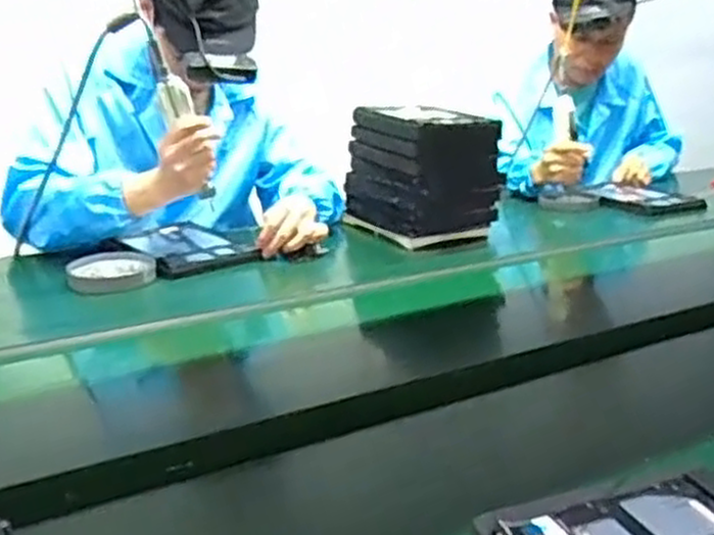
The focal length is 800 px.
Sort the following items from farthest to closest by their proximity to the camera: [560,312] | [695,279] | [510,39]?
[695,279]
[510,39]
[560,312]

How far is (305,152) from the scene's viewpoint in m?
1.907

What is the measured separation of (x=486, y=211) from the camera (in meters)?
1.282

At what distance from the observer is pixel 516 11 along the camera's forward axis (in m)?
1.648

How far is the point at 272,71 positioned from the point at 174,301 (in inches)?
34.62

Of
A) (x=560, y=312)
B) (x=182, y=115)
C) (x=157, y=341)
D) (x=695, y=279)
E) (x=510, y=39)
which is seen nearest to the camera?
(x=182, y=115)

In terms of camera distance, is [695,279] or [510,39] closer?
[510,39]

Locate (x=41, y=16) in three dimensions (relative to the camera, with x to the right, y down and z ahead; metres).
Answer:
(-0.699, -0.557, 1.792)

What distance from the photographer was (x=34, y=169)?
122.0 cm

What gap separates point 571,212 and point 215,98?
693 millimetres

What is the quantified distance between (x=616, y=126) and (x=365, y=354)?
772 millimetres

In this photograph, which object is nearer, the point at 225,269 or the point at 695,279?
the point at 225,269

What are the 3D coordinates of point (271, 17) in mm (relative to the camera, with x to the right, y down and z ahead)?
(-196, -572, 1819)

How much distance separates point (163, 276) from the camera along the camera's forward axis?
111.4cm

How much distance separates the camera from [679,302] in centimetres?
176.8

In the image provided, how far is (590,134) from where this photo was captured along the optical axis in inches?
66.75

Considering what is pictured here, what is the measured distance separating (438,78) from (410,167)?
66.9 cm

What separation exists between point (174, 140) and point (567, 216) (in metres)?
0.792

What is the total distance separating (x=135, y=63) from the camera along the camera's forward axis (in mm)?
1303

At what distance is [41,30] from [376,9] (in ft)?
2.443

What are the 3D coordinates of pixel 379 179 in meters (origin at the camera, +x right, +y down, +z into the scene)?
(0.036, -0.141, 1.267)

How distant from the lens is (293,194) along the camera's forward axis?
128.5 centimetres

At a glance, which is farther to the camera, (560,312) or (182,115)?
(560,312)
